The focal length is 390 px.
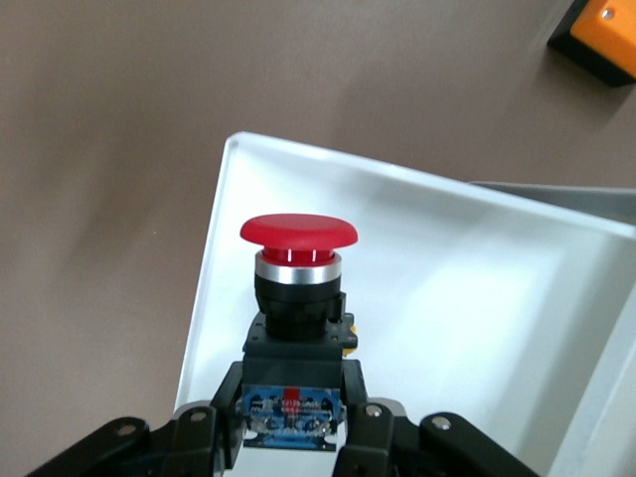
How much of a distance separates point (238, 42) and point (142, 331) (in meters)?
0.30

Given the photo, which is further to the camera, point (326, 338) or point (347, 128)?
point (347, 128)

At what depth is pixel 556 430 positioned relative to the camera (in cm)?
22.9

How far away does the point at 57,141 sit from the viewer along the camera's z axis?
355mm

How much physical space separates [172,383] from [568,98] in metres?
0.48

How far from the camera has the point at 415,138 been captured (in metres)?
0.35

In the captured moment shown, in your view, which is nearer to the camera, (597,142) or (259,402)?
(259,402)

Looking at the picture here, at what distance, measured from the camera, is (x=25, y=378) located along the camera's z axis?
0.41 meters

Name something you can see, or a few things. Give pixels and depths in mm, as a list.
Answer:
- red button (296,261): 123 mm

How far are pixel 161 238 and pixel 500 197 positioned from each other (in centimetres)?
30.5

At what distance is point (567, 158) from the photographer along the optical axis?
0.35 meters

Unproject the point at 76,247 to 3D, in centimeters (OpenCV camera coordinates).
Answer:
(-24.1, 0.8, 37.7)

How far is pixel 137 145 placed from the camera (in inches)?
13.99

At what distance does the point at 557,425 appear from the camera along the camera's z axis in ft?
0.75

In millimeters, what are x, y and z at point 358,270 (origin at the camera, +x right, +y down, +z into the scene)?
(22, 18, 224)

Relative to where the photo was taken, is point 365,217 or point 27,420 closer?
point 365,217

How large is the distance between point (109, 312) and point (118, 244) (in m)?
0.07

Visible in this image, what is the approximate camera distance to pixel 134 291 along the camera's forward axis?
38.6cm
